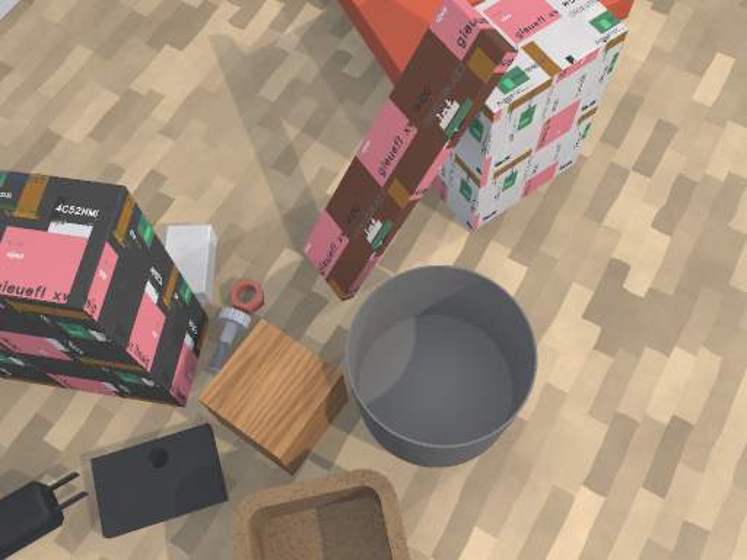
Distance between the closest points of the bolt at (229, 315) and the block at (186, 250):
1.2 cm
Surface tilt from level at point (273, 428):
0°
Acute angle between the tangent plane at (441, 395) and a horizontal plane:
0°
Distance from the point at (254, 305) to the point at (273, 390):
8.5 cm
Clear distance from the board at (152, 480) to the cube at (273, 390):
0.5 cm
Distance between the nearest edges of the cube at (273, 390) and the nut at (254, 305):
2.9 cm
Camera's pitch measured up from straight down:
24°
